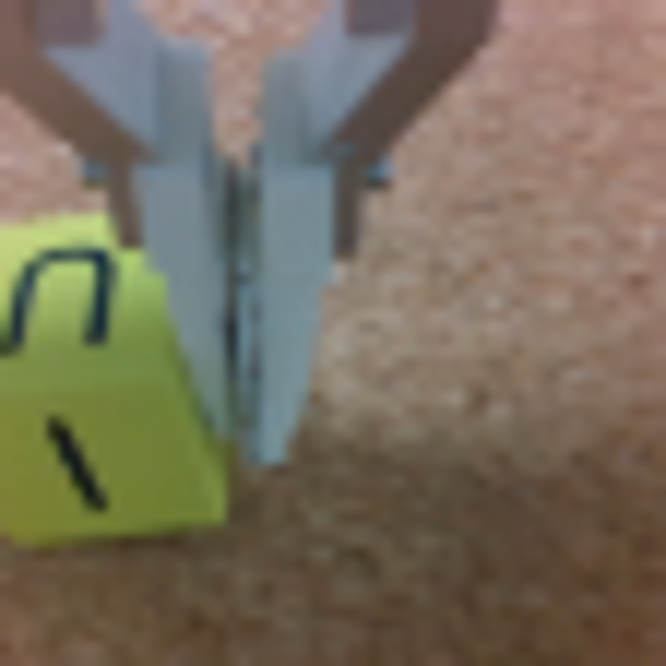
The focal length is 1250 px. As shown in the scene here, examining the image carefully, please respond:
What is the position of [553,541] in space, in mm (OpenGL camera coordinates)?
(33, -31, -189)

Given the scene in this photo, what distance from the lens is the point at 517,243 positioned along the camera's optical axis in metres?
0.23

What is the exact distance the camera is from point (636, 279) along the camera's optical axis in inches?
8.83

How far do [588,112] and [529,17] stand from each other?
3.4 centimetres

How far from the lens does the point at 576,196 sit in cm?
23.9

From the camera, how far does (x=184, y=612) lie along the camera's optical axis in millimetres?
182

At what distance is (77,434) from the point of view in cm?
16.8

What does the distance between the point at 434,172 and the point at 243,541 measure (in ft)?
0.30

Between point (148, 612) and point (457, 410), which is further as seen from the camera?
point (457, 410)

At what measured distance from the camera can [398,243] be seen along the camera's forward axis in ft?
0.76

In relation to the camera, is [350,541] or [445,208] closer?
[350,541]

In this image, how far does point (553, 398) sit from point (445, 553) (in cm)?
3.5

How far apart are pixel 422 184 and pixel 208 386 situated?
0.09 metres

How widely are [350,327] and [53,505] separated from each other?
6.5 centimetres

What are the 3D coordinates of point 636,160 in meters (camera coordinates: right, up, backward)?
(0.058, 0.033, -0.245)

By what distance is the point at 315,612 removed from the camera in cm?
18.2

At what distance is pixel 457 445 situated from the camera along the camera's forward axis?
0.660ft

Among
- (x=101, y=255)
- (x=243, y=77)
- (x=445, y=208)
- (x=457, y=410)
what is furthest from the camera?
(x=243, y=77)

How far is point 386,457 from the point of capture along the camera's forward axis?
0.20m

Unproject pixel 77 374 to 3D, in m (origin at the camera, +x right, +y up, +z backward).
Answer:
(-0.033, -0.005, -0.162)

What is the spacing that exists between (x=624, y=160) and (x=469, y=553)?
0.10 metres

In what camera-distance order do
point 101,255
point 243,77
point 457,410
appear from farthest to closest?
point 243,77 > point 457,410 > point 101,255

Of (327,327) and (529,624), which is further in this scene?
(327,327)
